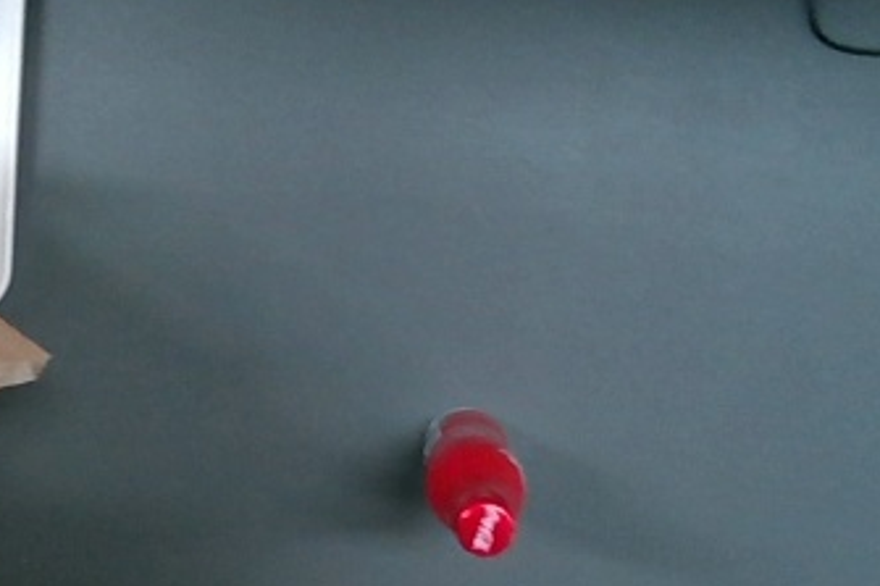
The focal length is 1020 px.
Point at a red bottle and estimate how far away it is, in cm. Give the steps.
Pixel: (474, 476)
Endpoints: (426, 483), (524, 483)
Size in pixels = 524 - 426 = 98 px
True size ≈ 4.9 cm
Depth = focal length × true size / size in pixels = 1020 × 4.9 / 98 = 51.0 cm
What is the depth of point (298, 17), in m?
0.615
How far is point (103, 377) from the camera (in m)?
0.660
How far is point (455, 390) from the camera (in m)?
0.641
